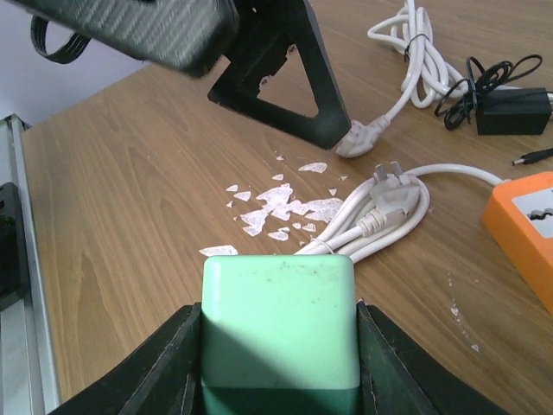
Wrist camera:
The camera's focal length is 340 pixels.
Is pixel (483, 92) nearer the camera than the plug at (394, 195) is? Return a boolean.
false

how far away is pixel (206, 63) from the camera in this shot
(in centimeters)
around 7.2cm

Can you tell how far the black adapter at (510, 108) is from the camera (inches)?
around 11.0in

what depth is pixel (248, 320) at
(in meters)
around 0.085m

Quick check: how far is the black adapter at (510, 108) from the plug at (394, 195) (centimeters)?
around 14.2cm

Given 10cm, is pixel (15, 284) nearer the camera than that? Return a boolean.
false

